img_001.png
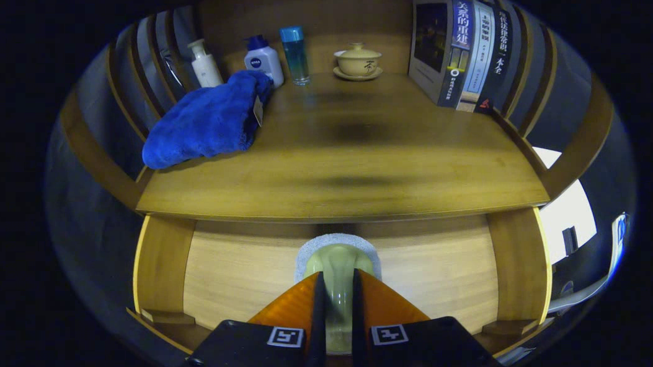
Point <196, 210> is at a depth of 0.178 m.
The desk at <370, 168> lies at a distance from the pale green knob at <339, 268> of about 0.108 m.
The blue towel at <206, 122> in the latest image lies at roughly 0.183 m from the camera.
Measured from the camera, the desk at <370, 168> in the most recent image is 0.188 m away.
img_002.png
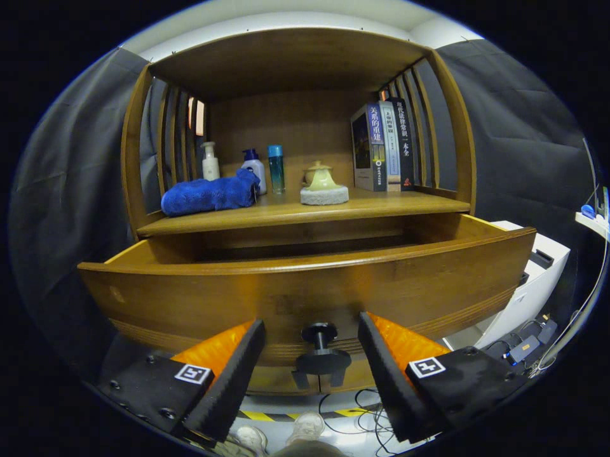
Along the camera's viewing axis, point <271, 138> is 0.564 m out.
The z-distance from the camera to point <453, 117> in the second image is 0.240 m.
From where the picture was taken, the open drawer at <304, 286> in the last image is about 0.131 m away.
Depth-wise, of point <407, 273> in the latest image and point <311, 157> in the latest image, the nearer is point <407, 273> in the latest image.
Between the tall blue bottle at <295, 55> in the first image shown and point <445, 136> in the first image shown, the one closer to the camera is point <445, 136> in the first image shown.
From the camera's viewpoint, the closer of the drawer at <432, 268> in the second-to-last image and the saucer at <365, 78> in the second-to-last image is the drawer.
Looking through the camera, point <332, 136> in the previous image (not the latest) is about 0.226 m away.
